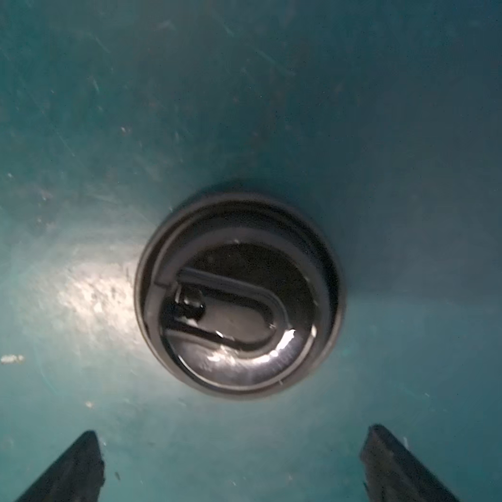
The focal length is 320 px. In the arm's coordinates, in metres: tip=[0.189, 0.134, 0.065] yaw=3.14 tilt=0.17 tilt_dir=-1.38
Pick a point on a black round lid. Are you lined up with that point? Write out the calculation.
Black round lid: pixel (238, 284)
Where the gripper would land: (227, 377)
Error right in the image ≈ 0.004 m
Error up in the image ≈ 0.038 m
Image right, in the arm's axes = (cos(yaw), sin(yaw)) = (cos(3.14), sin(3.14)) = (-1.000, 0.002)
Image up, in the arm's axes = (-sin(yaw), cos(yaw)) = (-0.002, -1.000)
Move = error right · image right + error up · image up = 0.004 · (-1.000, 0.002) + 0.038 · (-0.002, -1.000) = (-0.004, -0.038) m
Target = tip + move = (0.189, 0.134) + (-0.004, -0.038) = (0.185, 0.096) m
Length of the move = √((-0.004)² + (-0.038)²) = 0.038 m
Lined up (within 0.02 m)? 0.038 ≥ 0.02, so no
